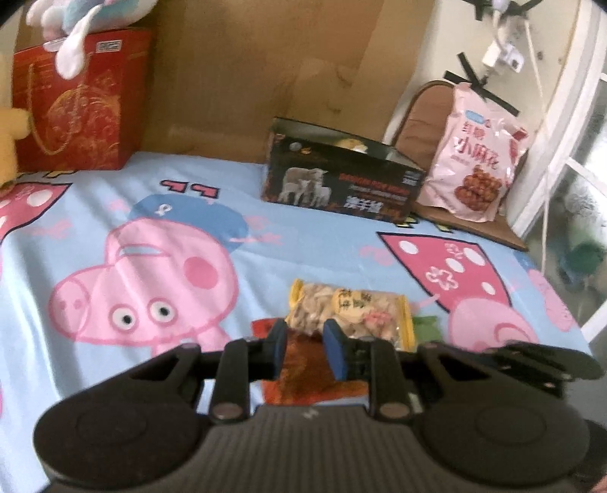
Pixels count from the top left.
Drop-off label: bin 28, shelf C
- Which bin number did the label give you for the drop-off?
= The label says bin 28.
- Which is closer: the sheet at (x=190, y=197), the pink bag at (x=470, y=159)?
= sheet
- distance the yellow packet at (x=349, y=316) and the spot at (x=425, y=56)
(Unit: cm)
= 46.3
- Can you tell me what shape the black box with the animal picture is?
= The black box is rectangular, with an open top.
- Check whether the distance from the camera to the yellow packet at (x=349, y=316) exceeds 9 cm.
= yes
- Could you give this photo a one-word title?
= Snacks
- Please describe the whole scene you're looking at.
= I see a light blue cloth printed with pink cartoon pigs, with a clear, yellow-ended packet lying on it near my gripper. Behind that are an open black box, a pink bag and a red gift bag or box with a plush toy on top. A brown panel stands at the back, and there is a white-framed window or door on the right.
